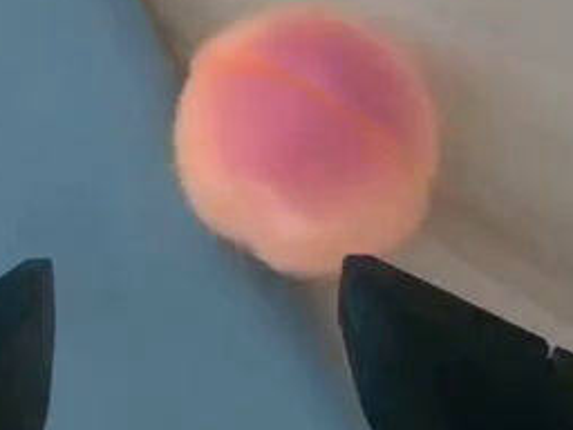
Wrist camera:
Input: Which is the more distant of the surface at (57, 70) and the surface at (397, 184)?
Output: the surface at (57, 70)
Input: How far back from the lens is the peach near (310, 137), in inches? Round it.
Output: 5 inches
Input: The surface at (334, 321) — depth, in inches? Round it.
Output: 7 inches
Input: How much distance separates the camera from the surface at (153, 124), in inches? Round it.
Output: 7 inches
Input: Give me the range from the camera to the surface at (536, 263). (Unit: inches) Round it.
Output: 7 inches
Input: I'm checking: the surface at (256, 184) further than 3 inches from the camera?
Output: yes
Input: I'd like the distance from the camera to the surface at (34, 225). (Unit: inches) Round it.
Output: 7 inches
